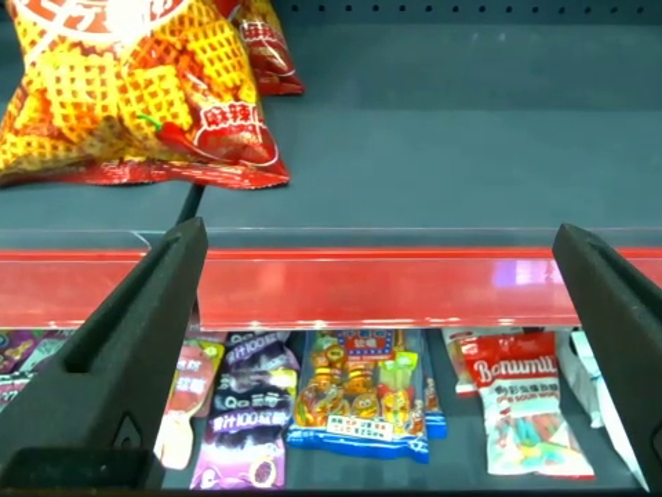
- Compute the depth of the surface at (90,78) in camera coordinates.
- 19.9 cm
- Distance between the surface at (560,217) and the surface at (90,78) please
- 22.7 cm
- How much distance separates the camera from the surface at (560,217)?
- 21.9 cm
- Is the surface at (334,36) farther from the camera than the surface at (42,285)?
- yes
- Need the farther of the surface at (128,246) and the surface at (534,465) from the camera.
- the surface at (534,465)
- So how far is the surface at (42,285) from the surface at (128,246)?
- 4.3 cm
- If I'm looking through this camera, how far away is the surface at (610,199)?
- 22.8 cm
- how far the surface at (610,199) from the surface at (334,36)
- 25.7 cm
